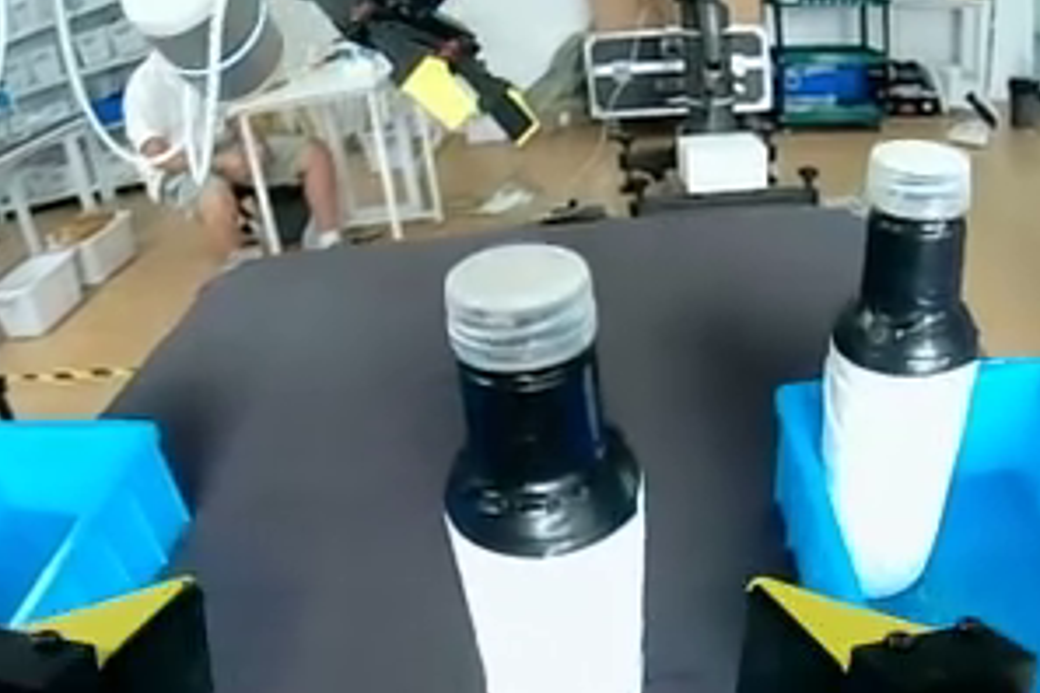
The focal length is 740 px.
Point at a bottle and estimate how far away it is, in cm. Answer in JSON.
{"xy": [541, 495], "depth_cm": 20.5}
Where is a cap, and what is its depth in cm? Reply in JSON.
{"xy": [520, 302], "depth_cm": 18.4}
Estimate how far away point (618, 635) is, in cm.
23.7
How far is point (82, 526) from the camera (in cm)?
30.8
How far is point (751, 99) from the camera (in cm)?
342.6
